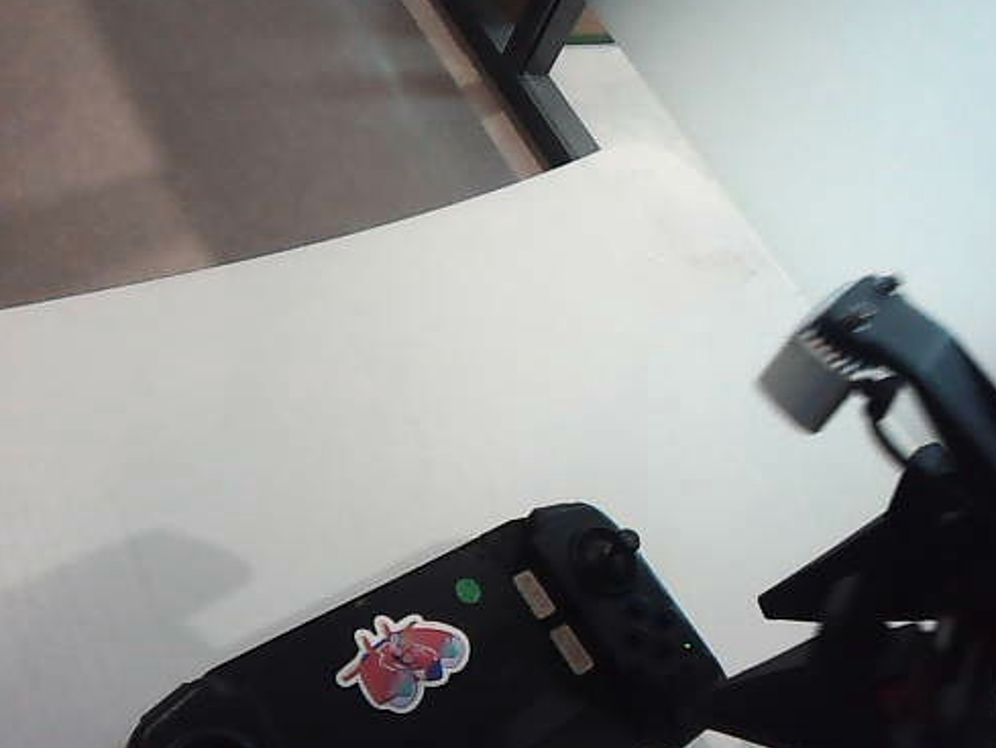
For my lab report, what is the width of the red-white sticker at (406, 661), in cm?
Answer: 3.7 centimeters
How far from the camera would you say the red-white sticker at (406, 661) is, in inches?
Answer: 13.1 inches
